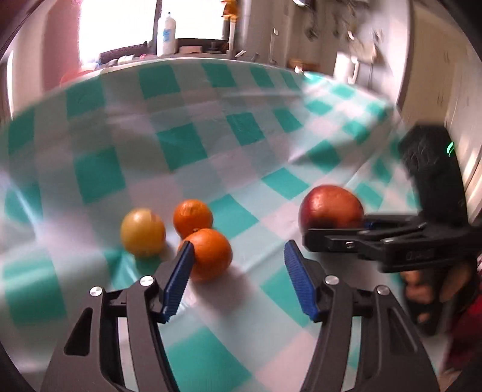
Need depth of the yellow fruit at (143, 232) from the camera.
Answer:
142 mm
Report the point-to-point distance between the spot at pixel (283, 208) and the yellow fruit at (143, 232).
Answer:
162 mm
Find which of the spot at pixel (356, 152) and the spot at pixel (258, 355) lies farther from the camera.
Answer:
the spot at pixel (356, 152)
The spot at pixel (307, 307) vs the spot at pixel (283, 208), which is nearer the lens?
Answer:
the spot at pixel (307, 307)
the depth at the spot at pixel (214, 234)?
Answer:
138 mm
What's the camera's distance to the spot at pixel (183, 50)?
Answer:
682 mm
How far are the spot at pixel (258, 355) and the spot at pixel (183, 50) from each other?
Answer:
1087 mm
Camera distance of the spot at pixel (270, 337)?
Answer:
113 mm
